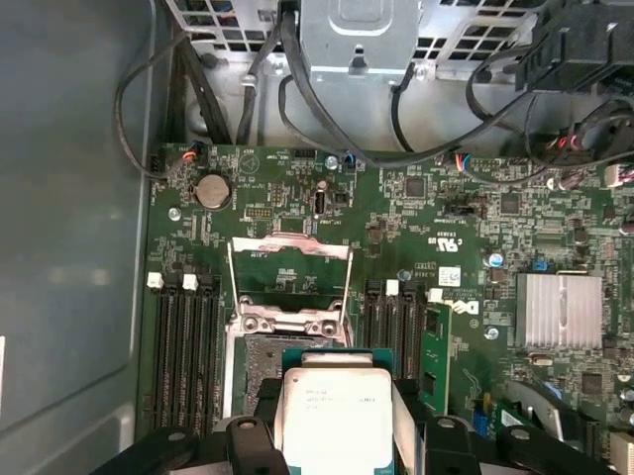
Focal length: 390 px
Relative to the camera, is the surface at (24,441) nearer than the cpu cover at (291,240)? Yep.
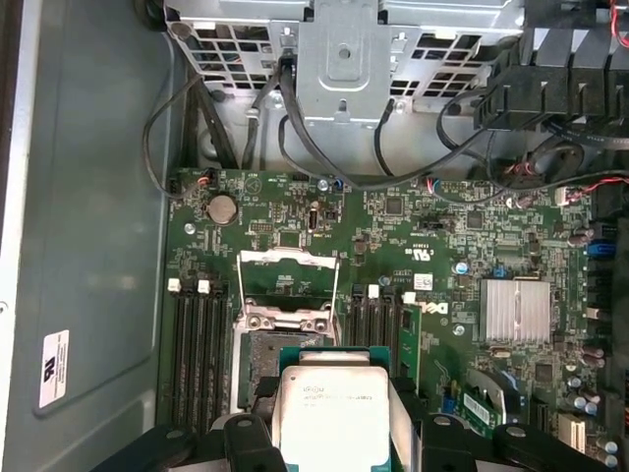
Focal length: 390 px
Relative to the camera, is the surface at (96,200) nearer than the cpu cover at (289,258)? Yep.
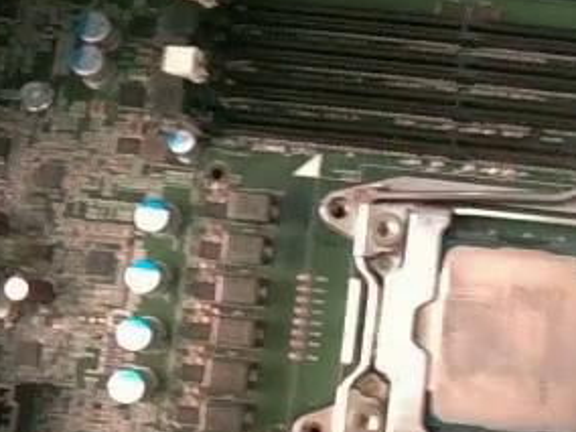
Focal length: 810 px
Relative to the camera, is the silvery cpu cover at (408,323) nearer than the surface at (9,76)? Yep.
